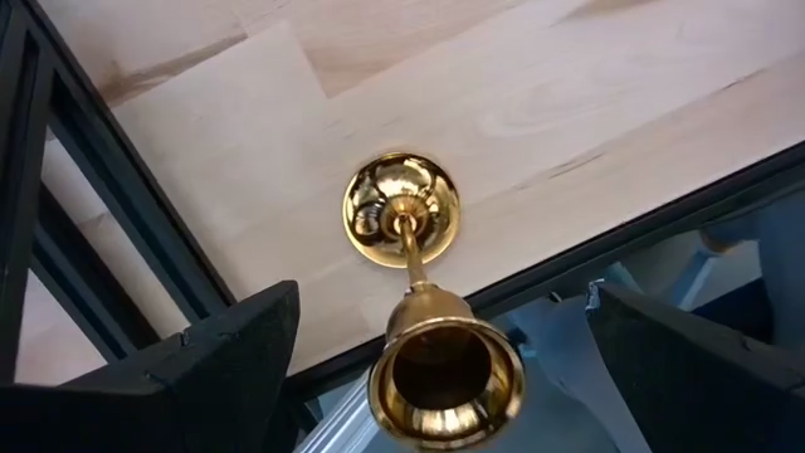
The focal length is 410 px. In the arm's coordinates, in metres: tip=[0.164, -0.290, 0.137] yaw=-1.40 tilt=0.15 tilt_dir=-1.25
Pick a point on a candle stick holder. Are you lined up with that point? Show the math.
Candle stick holder: at (405, 227)
Going straight down, the gripper lands at: (442, 300)
Error right in the picture ≈ 0.005 m, after correcting for the viewing angle (in raw pixels, the point is left of the landing spot)
Error up in the picture ≈ -0.013 m, after correcting for the viewing angle (in raw pixels, the point is above the landing spot)
Picture right, in the arm's axes = (cos(yaw), sin(yaw)) = (cos(-1.40), sin(-1.40)) = (0.170, -0.985)
Picture up, in the arm's axes = (-sin(yaw), cos(yaw)) = (0.985, 0.170)
Move = error right × picture right + error up × picture up = 0.005 × (0.170, -0.985) + (-0.013) × (0.985, 0.170) = (-0.012, -0.007) m
New position = tip + move = (0.164, -0.290) + (-0.012, -0.007) = (0.152, -0.297) m
Distance to move = √((-0.012)² + (-0.007)²) = 0.014 m
Lined up (within 0.02 m)? 0.014 < 0.02, so yes
